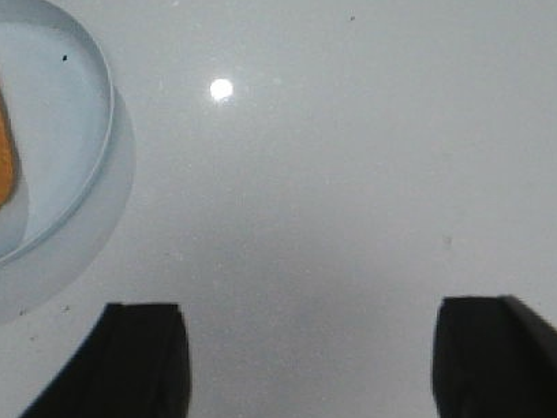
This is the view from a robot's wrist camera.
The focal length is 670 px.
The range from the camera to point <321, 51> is 39.9 centimetres.
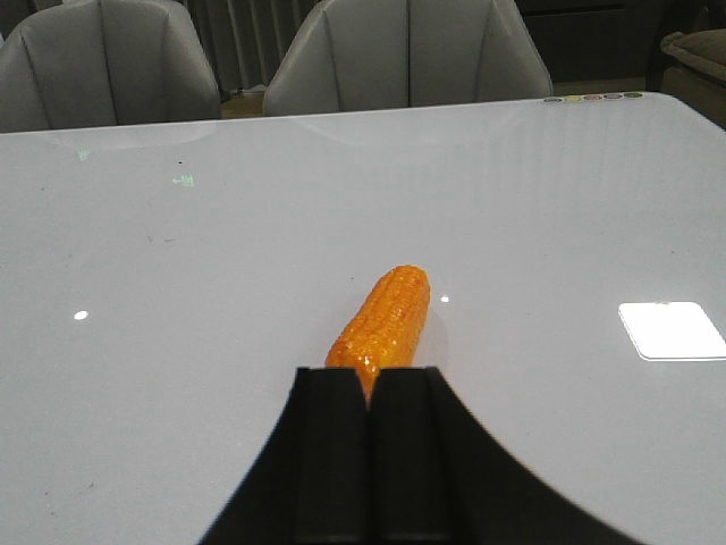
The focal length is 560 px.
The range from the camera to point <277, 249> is 50.9 centimetres.
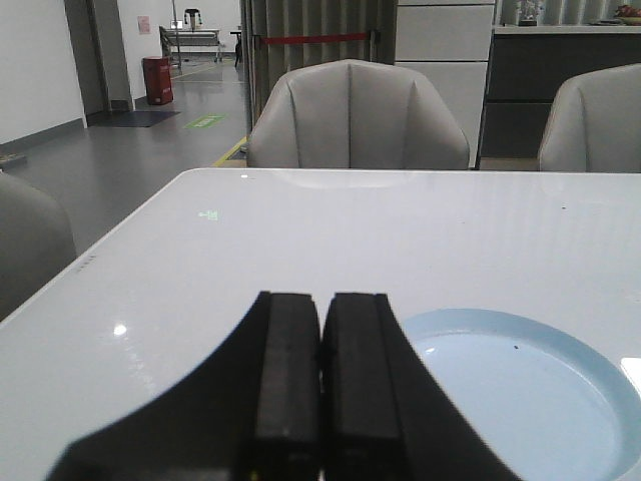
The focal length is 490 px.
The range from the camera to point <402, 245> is 60.8 centimetres.
